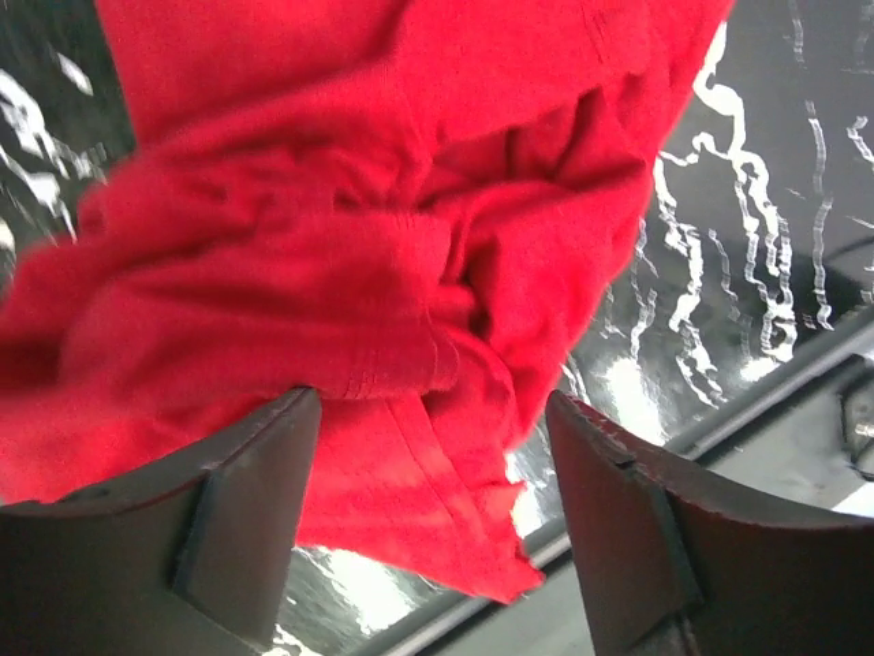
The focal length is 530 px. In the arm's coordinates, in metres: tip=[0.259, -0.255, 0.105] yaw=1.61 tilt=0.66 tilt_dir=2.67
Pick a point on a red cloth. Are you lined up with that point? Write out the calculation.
Red cloth: pixel (377, 204)
Where the gripper would land, going straight down: (407, 373)
Error right in the image ≈ 0.000 m
Error up in the image ≈ 0.050 m
Image right, in the arm's axes = (cos(yaw), sin(yaw)) = (cos(1.61), sin(1.61)) = (-0.039, 0.999)
Image up, in the arm's axes = (-sin(yaw), cos(yaw)) = (-0.999, -0.039)
Move = error right × image right + error up × image up = 0.000 × (-0.039, 0.999) + 0.050 × (-0.999, -0.039) = (-0.050, -0.002) m
Goal = tip + move = (0.259, -0.255) + (-0.050, -0.002) = (0.209, -0.257) m
Distance to move = √((-0.050)² + (-0.002)²) = 0.050 m
Lined up (within 0.02 m)? 0.050 ≥ 0.02, so no
